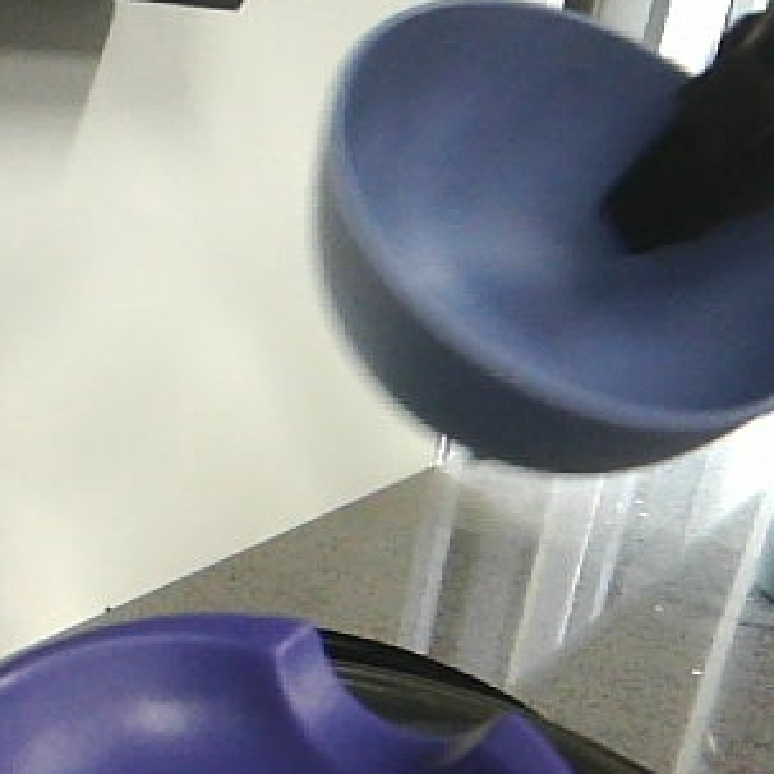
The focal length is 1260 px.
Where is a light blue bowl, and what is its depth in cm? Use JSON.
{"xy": [494, 300], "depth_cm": 39.1}
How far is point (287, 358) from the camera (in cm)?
71.3
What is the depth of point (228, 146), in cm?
60.9
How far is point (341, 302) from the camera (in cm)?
34.4
